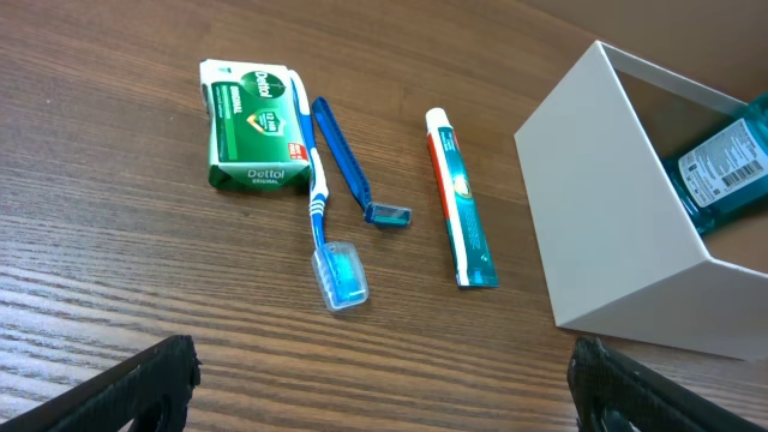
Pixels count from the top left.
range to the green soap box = 8.5 inches.
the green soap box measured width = 1.9 inches.
